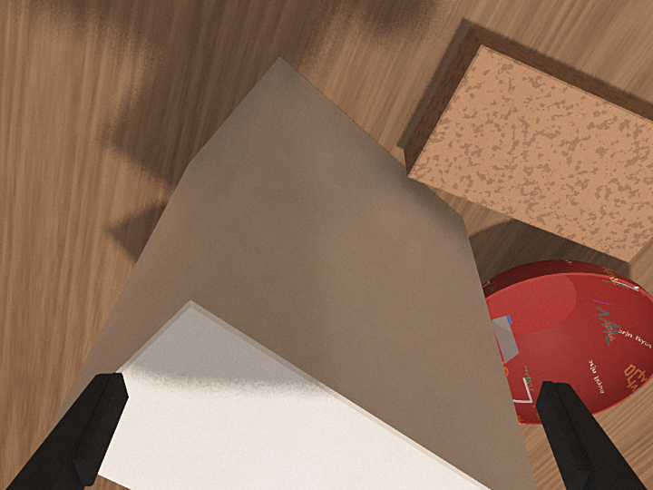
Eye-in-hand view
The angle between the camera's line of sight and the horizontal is 54 deg.
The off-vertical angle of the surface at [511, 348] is 48 deg.
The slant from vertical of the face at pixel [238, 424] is 90 deg.
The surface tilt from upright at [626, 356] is 30 deg.
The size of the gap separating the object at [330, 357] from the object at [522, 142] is 0.005 m.
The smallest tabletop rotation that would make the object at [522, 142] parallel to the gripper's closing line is 21 deg.
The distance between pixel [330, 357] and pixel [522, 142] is 0.134 m.
